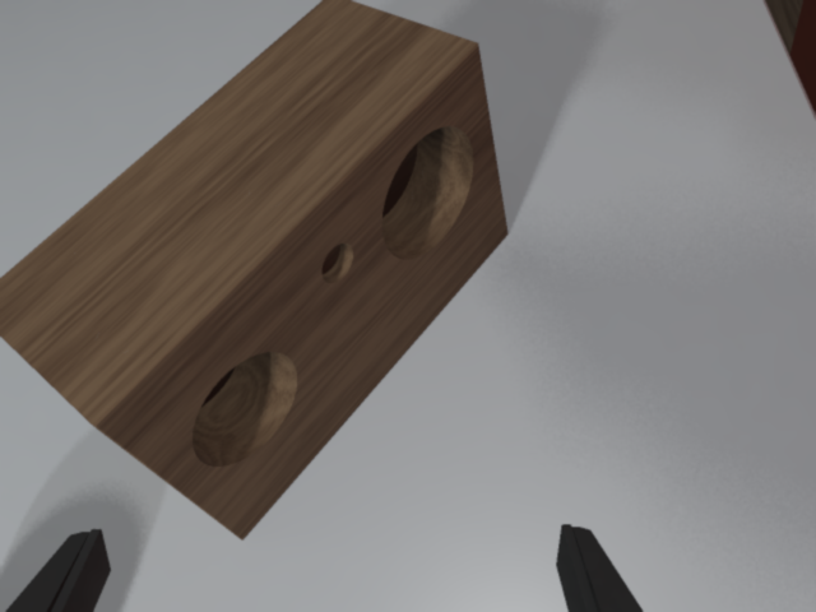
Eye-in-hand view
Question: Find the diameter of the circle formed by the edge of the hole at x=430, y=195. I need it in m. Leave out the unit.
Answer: 0.048

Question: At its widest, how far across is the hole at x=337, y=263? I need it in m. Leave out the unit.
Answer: 0.014

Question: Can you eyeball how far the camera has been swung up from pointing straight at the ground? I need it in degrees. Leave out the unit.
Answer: 36

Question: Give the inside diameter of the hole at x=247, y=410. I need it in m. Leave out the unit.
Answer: 0.041

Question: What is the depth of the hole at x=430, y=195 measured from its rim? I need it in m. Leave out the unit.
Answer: 0.027

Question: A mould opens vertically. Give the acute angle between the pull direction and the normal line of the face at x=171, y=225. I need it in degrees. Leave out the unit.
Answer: 0

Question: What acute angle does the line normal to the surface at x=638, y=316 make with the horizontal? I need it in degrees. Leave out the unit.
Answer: 90

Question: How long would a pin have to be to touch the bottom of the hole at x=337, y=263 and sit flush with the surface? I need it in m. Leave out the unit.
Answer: 0.006

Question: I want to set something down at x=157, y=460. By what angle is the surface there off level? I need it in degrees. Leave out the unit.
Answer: 90

